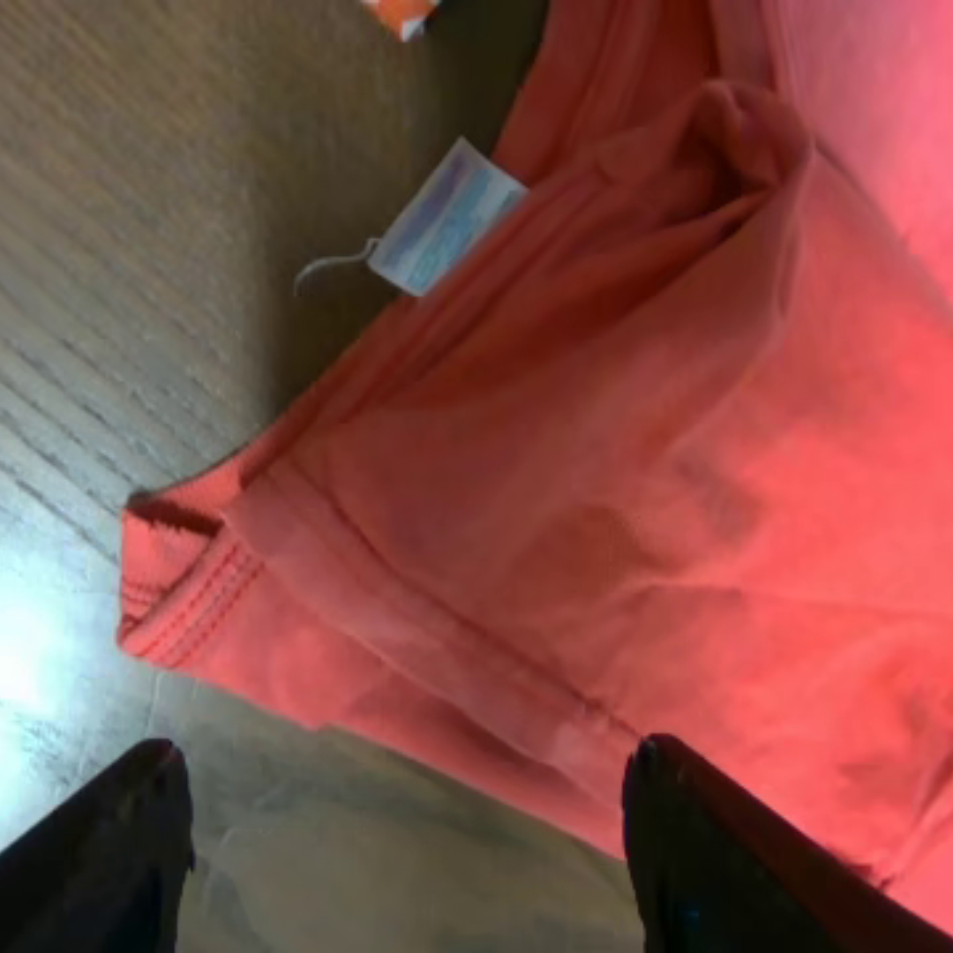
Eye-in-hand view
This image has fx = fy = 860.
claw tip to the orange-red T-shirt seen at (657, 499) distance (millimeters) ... 114
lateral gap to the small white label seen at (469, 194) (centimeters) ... right: 1.4
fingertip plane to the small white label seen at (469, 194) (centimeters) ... 12.2
